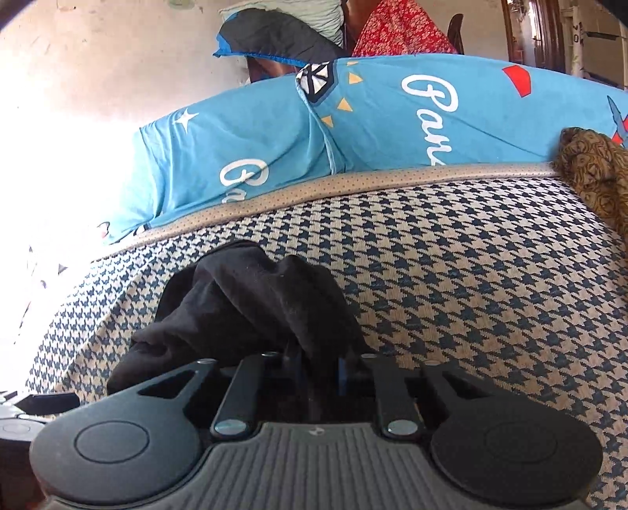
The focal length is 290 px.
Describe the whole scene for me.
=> A black gripper is holding or hovering right at a bunched-up black cloth on a surface with a dark and beige houndstooth pattern. Behind it are bright blue printed pillows or cushions with white lettering, and more fabric items are piled further back against a pale wall. A brown patterned furry-looking item sits at the right edge.
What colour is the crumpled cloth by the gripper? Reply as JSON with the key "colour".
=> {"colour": "black"}
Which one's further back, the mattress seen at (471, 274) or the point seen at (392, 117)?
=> The point seen at (392, 117) lies farther out.
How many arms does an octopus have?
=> An octopus has eight arms.
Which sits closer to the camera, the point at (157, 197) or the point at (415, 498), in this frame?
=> The point at (415, 498), it seems.
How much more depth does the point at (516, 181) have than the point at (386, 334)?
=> 10.4 centimetres, approximately.
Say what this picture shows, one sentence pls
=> A wrist-camera view of a black gripper at a crumpled dark cloth on a houndstooth-patterned bed-like surface, with printed fabric items behind.
